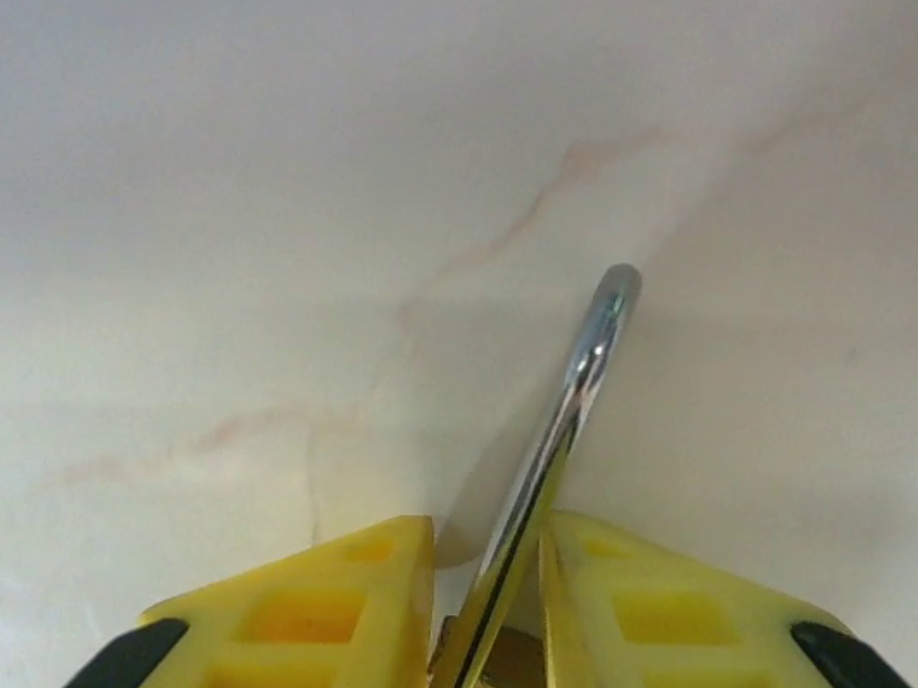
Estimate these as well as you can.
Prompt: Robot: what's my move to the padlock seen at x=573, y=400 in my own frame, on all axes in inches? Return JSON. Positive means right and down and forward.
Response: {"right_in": 0.4, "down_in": -0.8, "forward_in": 0.2}

